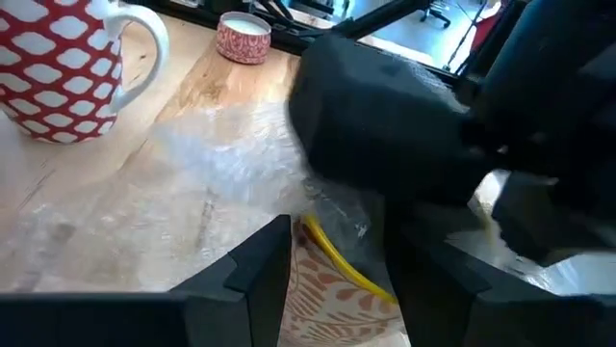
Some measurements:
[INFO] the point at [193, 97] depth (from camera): 26 cm.
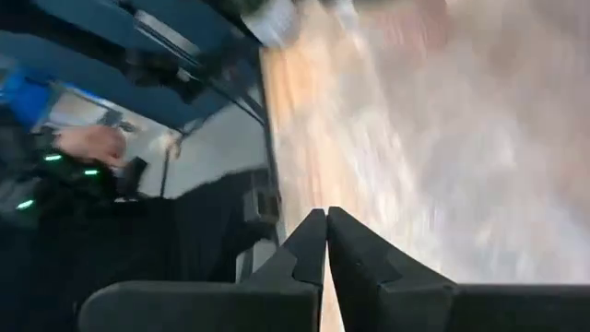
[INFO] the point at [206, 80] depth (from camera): 72 cm.
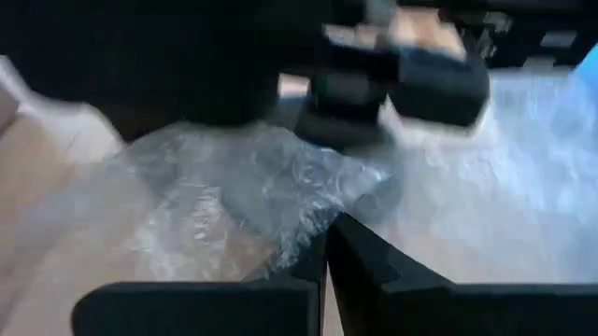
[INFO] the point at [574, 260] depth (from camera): 20 cm.
